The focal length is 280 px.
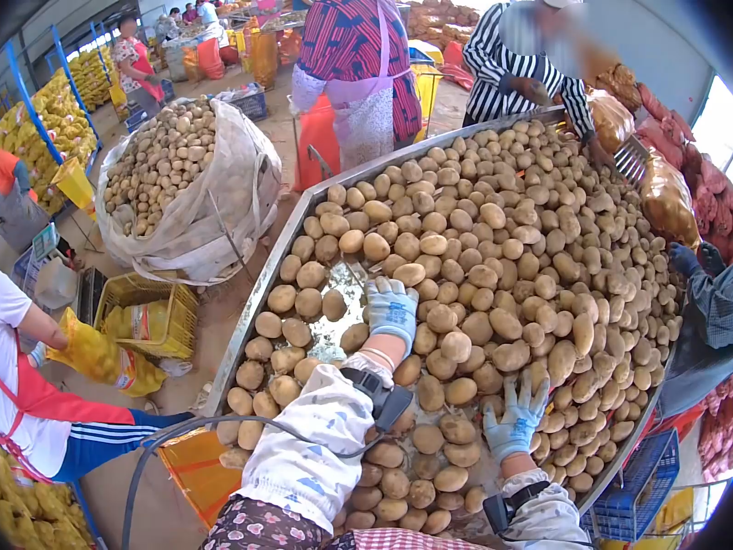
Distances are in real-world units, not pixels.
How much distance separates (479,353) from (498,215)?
0.309m

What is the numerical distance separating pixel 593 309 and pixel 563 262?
14.0 cm

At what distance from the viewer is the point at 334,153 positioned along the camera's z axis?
1.136 m

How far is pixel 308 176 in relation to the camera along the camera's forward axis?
132.5cm

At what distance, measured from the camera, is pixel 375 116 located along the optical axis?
2.535 feet

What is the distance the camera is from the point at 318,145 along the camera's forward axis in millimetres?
1153

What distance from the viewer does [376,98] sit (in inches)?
28.45

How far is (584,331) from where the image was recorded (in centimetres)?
39.1

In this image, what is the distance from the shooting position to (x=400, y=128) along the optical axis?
81.4 centimetres

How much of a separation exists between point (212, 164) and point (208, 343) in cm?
85.7

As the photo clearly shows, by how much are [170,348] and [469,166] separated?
1.326 m

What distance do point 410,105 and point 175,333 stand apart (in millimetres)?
1292

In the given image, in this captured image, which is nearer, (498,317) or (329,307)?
(498,317)

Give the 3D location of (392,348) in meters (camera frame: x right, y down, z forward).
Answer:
(0.041, 0.112, 0.422)

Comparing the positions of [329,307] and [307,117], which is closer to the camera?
[329,307]

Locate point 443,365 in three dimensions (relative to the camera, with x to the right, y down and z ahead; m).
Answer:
(0.133, 0.153, 0.453)

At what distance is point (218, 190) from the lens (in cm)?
96.3

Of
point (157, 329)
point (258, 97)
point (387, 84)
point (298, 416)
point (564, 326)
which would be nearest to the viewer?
point (298, 416)

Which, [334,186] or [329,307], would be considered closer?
[329,307]

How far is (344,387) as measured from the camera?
0.322m

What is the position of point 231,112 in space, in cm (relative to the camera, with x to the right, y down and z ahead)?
(-61.4, -76.5, 104.0)

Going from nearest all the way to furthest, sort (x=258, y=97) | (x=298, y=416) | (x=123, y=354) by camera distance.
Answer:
(x=298, y=416) < (x=123, y=354) < (x=258, y=97)

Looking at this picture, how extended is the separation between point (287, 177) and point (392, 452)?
1804mm
